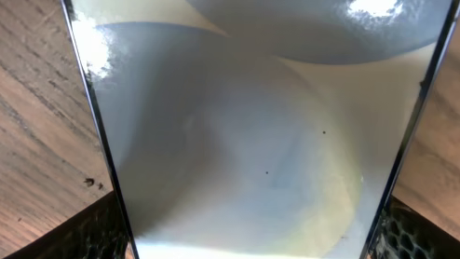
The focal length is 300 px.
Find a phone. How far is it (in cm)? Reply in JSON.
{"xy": [260, 41], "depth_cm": 6.5}
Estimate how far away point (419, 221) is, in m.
0.073
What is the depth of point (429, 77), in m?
0.068
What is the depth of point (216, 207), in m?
0.086
